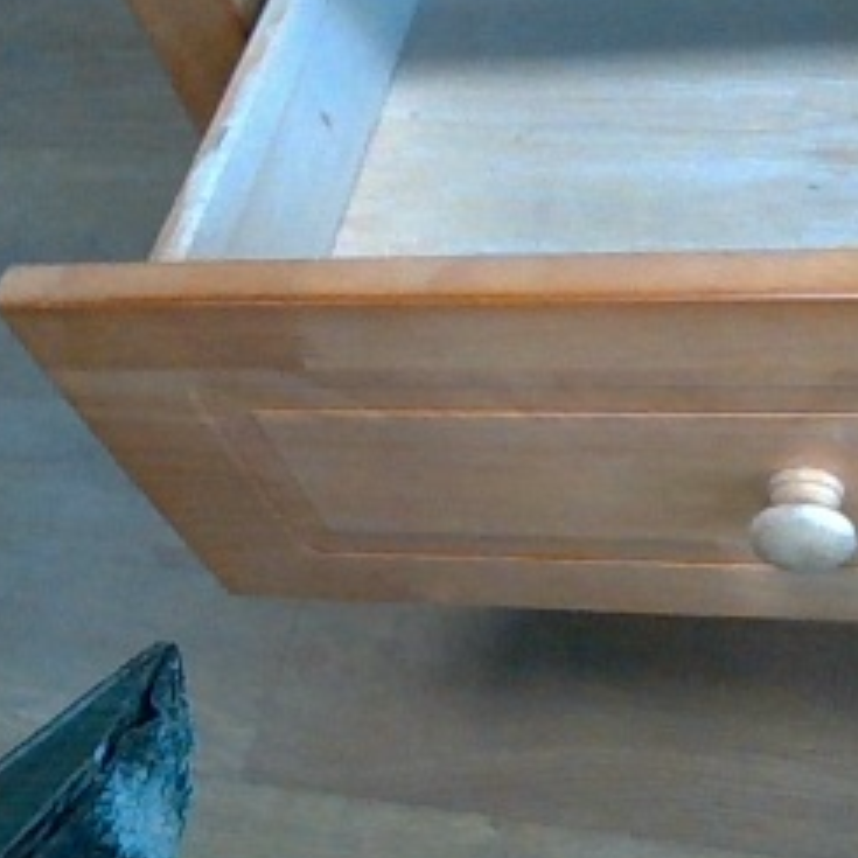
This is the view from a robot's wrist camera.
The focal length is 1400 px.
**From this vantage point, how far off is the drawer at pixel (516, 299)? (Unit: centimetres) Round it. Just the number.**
29

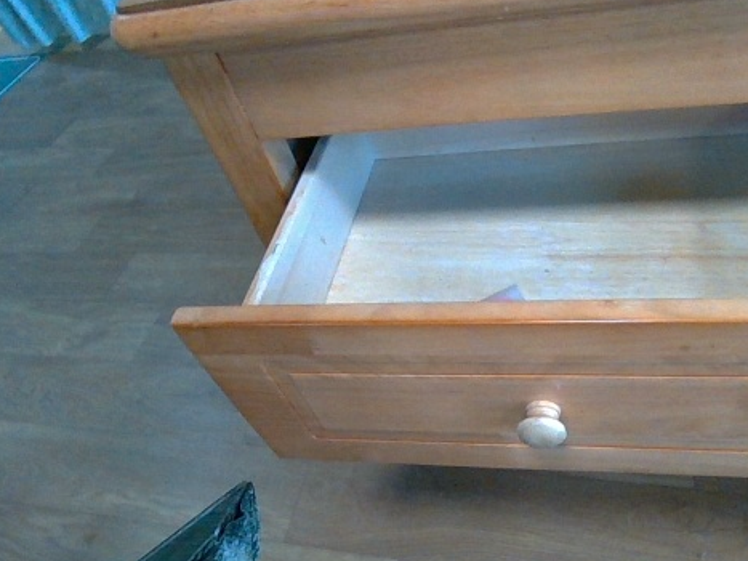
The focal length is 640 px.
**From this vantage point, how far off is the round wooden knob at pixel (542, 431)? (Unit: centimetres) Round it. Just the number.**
32

